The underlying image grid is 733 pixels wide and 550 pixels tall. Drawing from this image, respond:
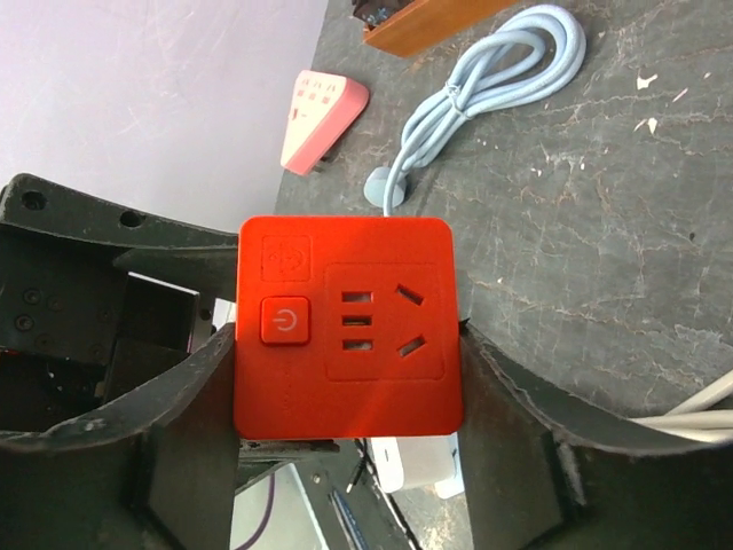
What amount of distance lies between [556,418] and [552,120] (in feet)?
0.908

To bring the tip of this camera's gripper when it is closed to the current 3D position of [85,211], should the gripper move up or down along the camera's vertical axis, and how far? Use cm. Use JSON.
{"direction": "up", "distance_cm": 4.1}

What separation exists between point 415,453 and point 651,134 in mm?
223

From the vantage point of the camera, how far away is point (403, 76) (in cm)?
46.9

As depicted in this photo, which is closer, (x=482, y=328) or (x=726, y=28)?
(x=726, y=28)

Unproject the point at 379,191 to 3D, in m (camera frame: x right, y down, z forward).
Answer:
(0.011, -0.073, 0.435)

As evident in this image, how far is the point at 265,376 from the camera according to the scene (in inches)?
4.82

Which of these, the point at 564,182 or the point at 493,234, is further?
the point at 493,234

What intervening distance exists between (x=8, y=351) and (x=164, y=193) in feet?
2.050

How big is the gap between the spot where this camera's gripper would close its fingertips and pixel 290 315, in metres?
0.029

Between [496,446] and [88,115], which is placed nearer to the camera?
[496,446]

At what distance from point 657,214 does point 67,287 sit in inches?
10.63

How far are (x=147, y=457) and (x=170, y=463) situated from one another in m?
0.010

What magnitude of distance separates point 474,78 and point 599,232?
0.134 m

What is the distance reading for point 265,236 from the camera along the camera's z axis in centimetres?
13.2

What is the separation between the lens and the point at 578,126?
296 mm

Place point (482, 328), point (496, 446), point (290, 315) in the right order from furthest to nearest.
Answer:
point (482, 328) → point (290, 315) → point (496, 446)

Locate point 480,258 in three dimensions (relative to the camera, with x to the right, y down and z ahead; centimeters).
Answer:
(8.1, -1.2, 35.6)

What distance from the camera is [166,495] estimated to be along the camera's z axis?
0.078m

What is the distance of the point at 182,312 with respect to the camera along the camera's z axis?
8.84 inches

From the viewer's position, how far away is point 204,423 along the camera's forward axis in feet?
0.318

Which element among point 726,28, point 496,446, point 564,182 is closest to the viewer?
point 496,446

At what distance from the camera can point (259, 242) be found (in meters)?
0.132

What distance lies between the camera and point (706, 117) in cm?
23.5

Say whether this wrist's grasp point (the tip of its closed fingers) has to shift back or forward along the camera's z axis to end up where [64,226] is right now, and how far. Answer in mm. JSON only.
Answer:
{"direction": "forward", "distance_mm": 26}

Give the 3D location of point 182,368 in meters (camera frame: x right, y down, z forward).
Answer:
(-0.039, 0.020, 0.105)

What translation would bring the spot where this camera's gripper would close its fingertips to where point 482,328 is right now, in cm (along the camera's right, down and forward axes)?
(8.5, 2.0, 19.9)
